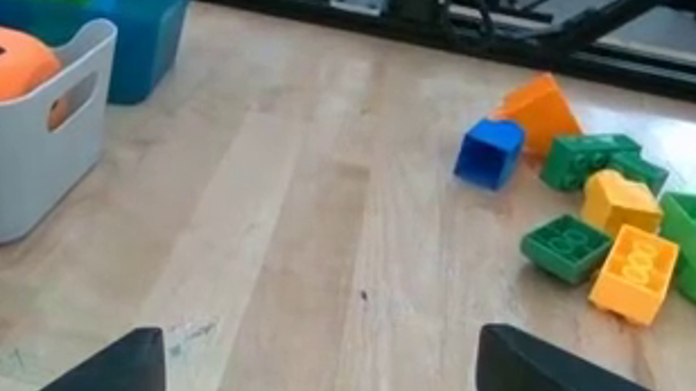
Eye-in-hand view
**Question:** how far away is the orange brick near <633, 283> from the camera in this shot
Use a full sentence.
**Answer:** The orange brick near <633, 283> sits 0.383 m from the camera.

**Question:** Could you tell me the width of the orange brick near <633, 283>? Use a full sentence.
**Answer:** Side to side, the width of the orange brick near <633, 283> is about 0.034 m.

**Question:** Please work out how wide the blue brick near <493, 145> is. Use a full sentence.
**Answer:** The physical width of the blue brick near <493, 145> comes out to 0.037 m.

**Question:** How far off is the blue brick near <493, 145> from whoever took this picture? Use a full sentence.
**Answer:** From the lens, the blue brick near <493, 145> is about 0.486 m away.

